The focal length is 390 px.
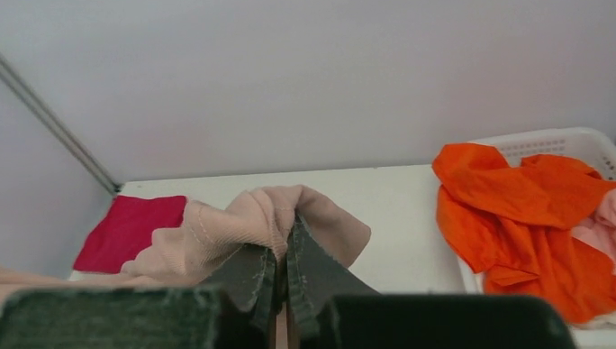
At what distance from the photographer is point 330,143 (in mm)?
843

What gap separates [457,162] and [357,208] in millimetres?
232

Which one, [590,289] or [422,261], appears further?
[422,261]

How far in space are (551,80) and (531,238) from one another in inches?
11.21

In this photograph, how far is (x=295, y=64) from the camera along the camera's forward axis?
70.4 cm

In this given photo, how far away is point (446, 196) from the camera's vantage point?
642mm

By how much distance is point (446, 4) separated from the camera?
0.59 meters

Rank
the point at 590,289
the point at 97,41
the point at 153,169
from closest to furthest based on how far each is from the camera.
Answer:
the point at 590,289
the point at 97,41
the point at 153,169

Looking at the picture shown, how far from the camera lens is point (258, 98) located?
30.58 inches

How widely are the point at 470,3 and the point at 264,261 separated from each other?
2.019 ft

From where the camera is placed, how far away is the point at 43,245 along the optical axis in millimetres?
893

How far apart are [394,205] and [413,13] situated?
0.35 metres

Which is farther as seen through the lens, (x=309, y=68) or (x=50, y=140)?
(x=50, y=140)

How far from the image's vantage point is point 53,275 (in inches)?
36.19

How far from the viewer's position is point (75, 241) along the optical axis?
98.2 centimetres

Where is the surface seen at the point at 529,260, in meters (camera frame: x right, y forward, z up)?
(0.292, 0.528, -0.113)

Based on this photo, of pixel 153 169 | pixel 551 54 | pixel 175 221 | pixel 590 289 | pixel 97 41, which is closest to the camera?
pixel 590 289

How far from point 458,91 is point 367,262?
0.34 metres

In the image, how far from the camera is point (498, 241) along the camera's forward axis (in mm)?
574

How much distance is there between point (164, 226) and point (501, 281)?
0.67m

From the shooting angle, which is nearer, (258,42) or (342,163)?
(258,42)

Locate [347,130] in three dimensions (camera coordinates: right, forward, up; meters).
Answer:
(0.080, 0.807, 0.091)

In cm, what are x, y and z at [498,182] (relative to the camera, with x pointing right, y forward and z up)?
(27.7, 58.2, -1.2)
